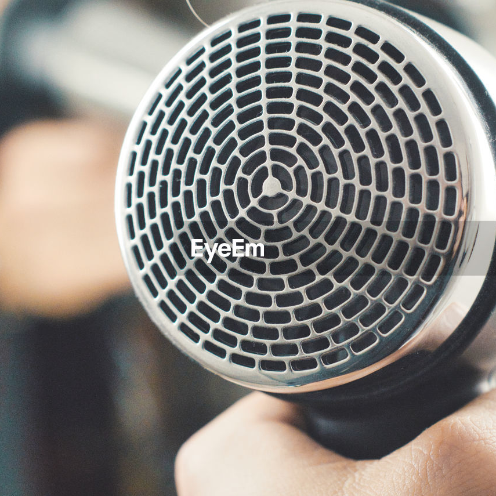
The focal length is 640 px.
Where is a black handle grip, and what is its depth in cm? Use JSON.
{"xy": [390, 416], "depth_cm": 14.8}
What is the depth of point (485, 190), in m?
0.12
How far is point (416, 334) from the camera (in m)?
0.12
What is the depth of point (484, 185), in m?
0.12
